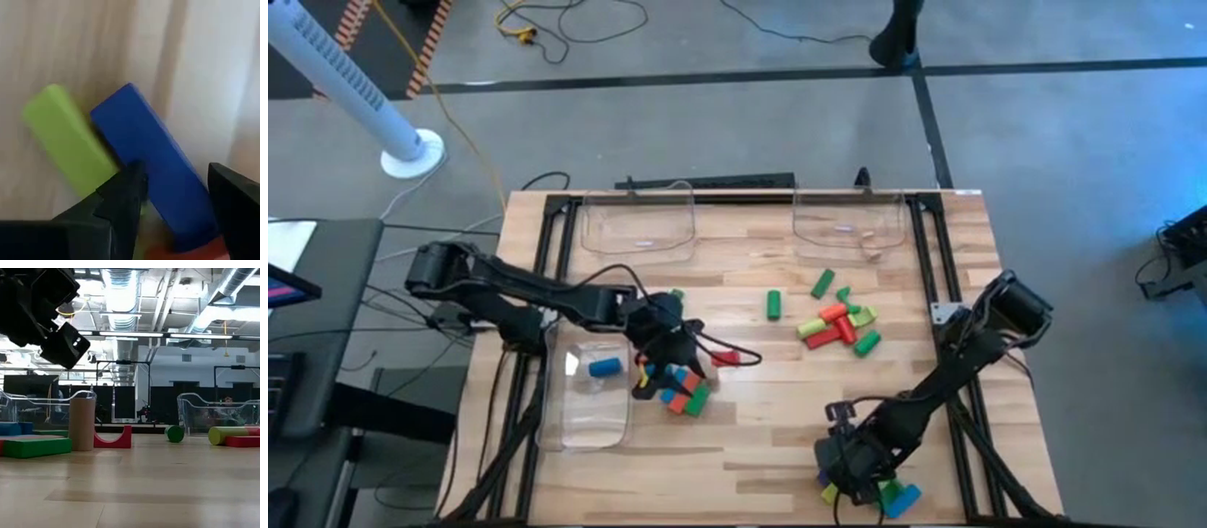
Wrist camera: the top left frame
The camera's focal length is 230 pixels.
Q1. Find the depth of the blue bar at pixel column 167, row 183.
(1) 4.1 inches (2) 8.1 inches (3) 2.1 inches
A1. (1) 4.1 inches

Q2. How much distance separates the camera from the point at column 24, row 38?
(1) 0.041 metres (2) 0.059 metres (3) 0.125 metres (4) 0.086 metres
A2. (3) 0.125 metres

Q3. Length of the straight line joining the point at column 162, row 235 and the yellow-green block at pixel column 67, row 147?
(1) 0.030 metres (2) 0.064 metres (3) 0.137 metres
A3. (2) 0.064 metres

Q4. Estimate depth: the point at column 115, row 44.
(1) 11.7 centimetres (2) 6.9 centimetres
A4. (1) 11.7 centimetres

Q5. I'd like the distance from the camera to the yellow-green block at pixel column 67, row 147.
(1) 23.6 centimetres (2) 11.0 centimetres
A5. (2) 11.0 centimetres

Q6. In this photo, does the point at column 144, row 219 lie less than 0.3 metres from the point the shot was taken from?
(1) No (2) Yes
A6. (2) Yes

